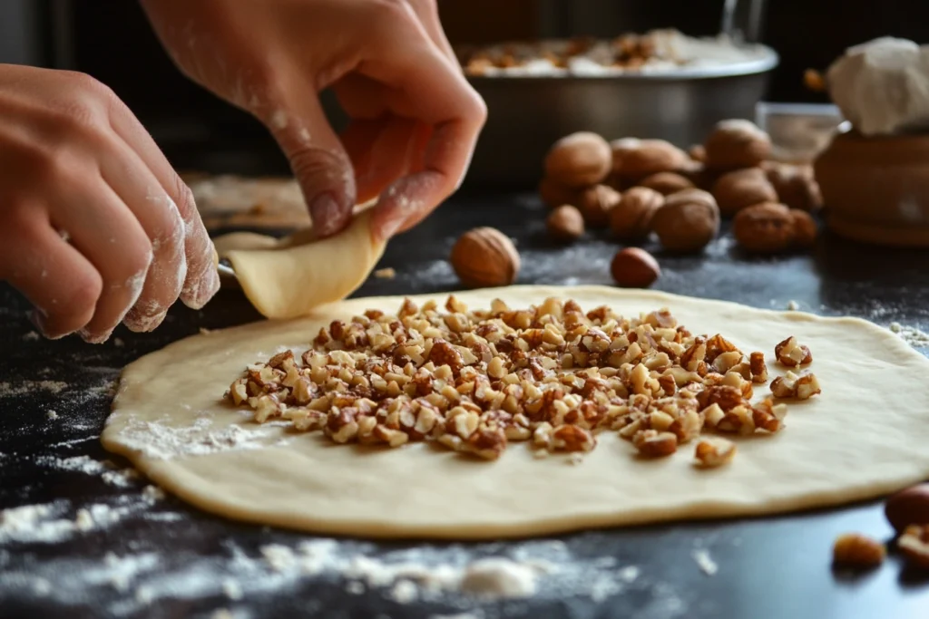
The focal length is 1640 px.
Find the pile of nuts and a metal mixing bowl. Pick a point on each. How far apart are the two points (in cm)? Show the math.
Pile of nuts: pixel (518, 380), depth ≈ 77.9 cm
Metal mixing bowl: pixel (606, 111), depth ≈ 118.9 cm
Difference in the image plane ≈ 19.3 cm
Depth difference = 118.9 - 77.9 = 41.0 cm
Straight-line distance = √(difference in the image plane² + depth difference²) = √(19.3² + 41.0²) = 45.3 cm
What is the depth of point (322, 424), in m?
0.748
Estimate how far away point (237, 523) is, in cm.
68.9
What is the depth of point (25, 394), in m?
0.803
